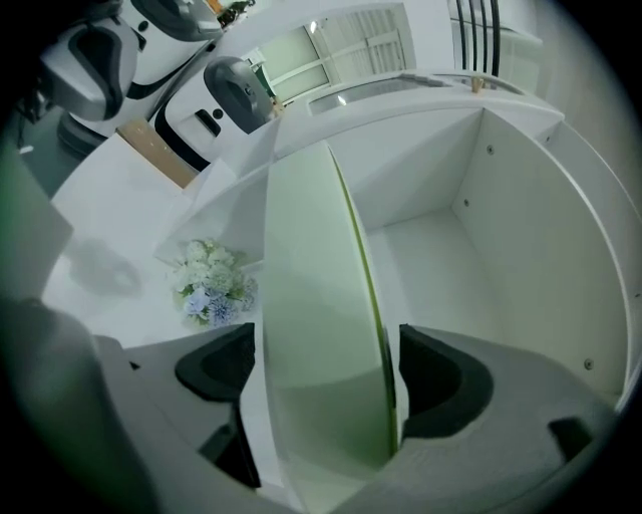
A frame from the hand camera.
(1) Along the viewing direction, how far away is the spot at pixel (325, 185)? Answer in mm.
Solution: 103
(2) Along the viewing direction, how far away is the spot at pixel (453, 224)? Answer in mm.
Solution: 280
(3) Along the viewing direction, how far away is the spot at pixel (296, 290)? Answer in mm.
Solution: 87
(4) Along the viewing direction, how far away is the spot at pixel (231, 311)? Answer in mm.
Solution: 287
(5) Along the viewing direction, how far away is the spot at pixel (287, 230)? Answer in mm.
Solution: 98
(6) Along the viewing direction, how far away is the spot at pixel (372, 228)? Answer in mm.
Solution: 350
